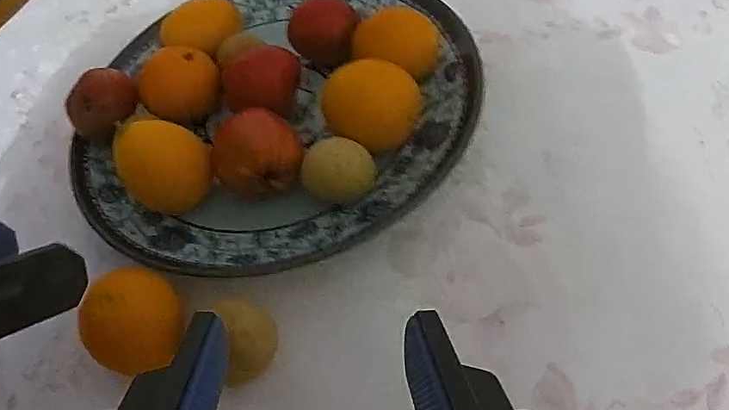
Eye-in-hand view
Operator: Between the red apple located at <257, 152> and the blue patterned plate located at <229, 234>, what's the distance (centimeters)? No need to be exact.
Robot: 3 cm.
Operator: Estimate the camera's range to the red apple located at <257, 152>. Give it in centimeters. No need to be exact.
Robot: 18 cm.
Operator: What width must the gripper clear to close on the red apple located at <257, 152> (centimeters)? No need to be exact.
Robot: 3 cm.
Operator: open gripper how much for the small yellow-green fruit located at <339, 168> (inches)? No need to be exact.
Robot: 1 in.
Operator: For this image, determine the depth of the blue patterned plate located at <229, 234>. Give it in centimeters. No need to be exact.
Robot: 19 cm.
